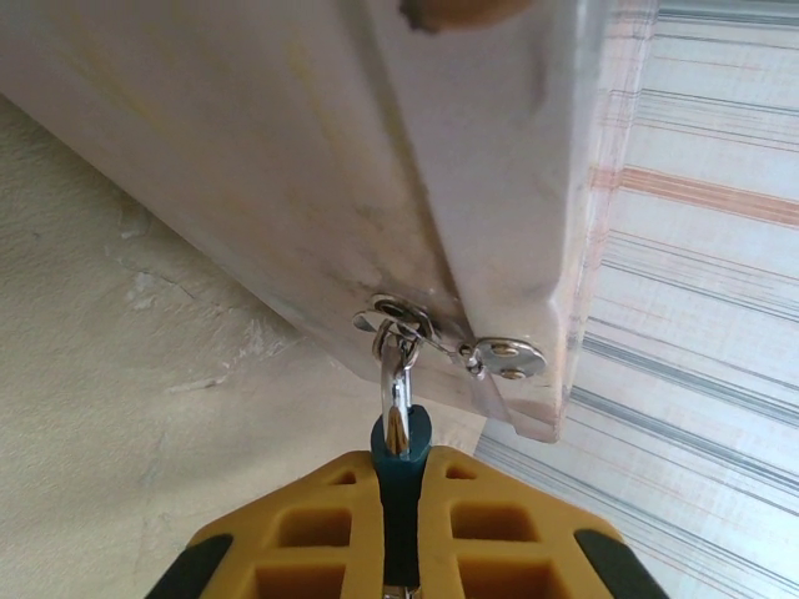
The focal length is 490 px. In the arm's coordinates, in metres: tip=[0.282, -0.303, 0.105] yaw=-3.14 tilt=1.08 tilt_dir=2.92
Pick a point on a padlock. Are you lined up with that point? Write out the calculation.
Padlock: pixel (400, 452)
Going straight down, the gripper lands at: (109, 327)
Gap right in the picture ≈ -0.003 m
Gap up in the picture ≈ 0.013 m (as if seen from straight overhead; perspective puts the point's pixel below the landing spot)
Picture right, in the arm's axes = (cos(yaw), sin(yaw)) = (cos(-3.14), sin(-3.14)) = (-1.000, -0.002)
Picture up, in the arm's axes = (-sin(yaw), cos(yaw)) = (0.002, -1.000)
Move = gap right × picture right + gap up × picture up = -0.003 × (-1.000, -0.002) + 0.013 × (0.002, -1.000) = (0.003, -0.013) m
Target = tip + move = (0.282, -0.303) + (0.003, -0.013) = (0.285, -0.316) m
Distance to move = √(0.003² + (-0.013)²) = 0.013 m
Lined up (within 0.02 m)? 0.013 < 0.02, so yes
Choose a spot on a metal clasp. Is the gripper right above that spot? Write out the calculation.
Metal clasp: pixel (412, 328)
Going straight down, the gripper lands at: (109, 327)
Gap right in the picture ≈ 0.010 m
Gap up in the picture ≈ 0.029 m
Picture right, in the arm's axes = (cos(yaw), sin(yaw)) = (cos(-3.14), sin(-3.14)) = (-1.000, -0.002)
Picture up, in the arm's axes = (-sin(yaw), cos(yaw)) = (0.002, -1.000)
Move = gap right × picture right + gap up × picture up = 0.010 × (-1.000, -0.002) + 0.029 × (0.002, -1.000) = (-0.010, -0.029) m
Target = tip + move = (0.282, -0.303) + (-0.010, -0.029) = (0.272, -0.332) m
Distance to move = √((-0.010)² + (-0.029)²) = 0.031 m
Lined up (within 0.02 m)? 0.031 ≥ 0.02, so no
